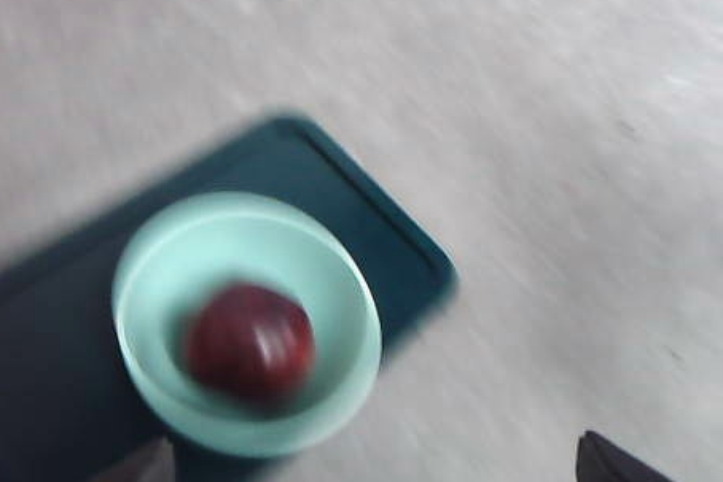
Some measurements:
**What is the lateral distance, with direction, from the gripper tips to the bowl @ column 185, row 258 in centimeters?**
Left: 9.8 centimeters.

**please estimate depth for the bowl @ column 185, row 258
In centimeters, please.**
Approximately 36.5 centimeters.

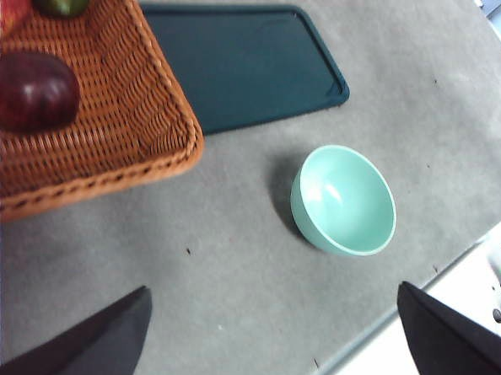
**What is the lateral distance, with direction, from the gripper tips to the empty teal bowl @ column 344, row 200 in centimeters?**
Right: 7.9 centimeters.

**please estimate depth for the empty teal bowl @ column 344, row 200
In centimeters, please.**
Approximately 45.0 centimeters.

